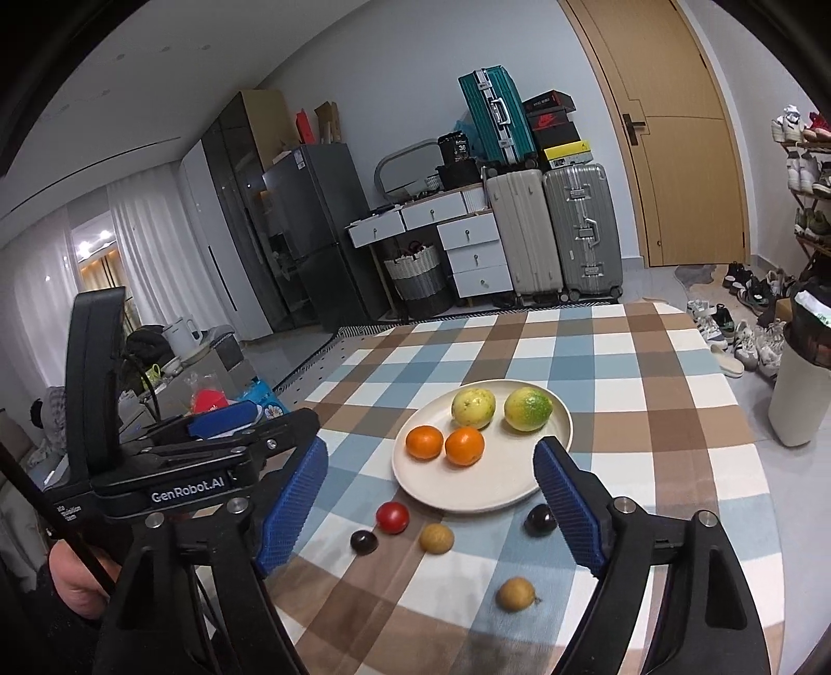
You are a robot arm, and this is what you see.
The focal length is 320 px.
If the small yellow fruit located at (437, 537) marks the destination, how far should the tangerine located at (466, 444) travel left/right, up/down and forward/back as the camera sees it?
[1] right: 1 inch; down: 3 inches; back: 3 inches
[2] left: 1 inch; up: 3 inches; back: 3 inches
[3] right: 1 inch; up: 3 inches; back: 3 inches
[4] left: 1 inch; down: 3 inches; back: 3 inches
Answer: 4
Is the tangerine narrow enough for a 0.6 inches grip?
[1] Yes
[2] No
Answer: 2
